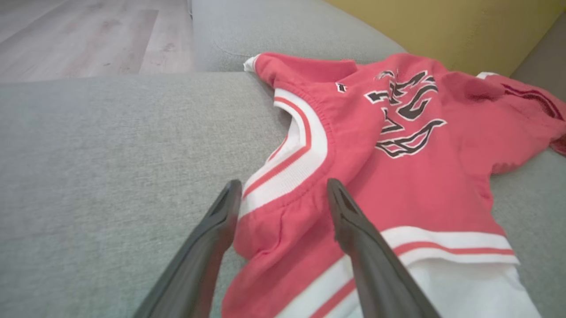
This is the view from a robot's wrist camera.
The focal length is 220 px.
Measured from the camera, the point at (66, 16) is 131.9 cm away.
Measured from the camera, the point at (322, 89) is 17.5 cm away.
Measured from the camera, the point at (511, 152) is 19.1 cm away.
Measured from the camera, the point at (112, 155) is 13.9 cm away.
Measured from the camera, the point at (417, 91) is 22.1 cm away.
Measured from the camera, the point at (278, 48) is 44.0 cm away.
